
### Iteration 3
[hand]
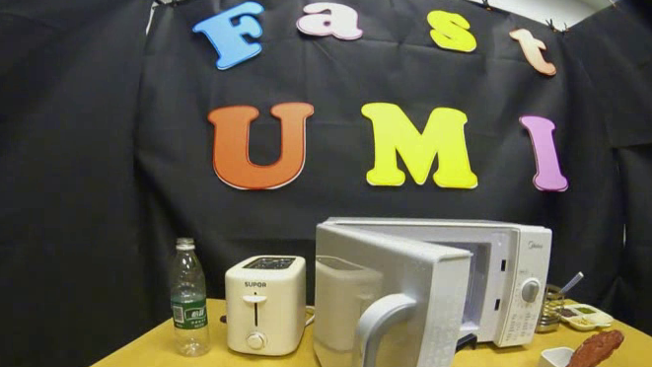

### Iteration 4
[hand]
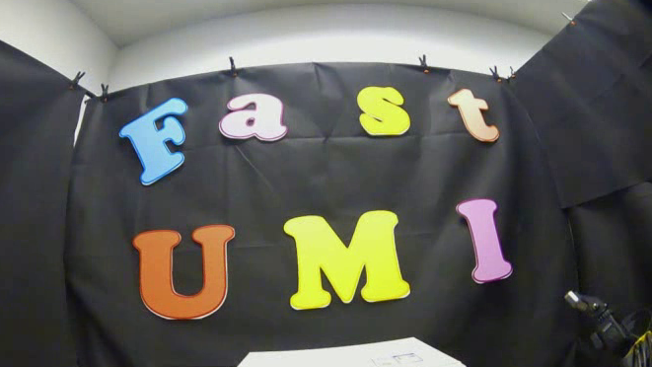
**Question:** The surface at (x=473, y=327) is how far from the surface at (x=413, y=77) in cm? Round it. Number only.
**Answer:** 105

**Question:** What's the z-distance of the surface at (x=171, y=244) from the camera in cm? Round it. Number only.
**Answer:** 78

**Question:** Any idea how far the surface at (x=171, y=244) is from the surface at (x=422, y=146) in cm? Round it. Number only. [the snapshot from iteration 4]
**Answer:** 87

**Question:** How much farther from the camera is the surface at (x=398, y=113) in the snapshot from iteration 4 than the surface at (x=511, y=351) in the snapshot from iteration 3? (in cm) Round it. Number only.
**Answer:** 68

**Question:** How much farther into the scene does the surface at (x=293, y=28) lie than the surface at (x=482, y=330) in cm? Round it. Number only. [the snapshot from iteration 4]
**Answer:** 75

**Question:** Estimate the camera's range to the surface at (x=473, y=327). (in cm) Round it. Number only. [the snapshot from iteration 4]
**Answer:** 76

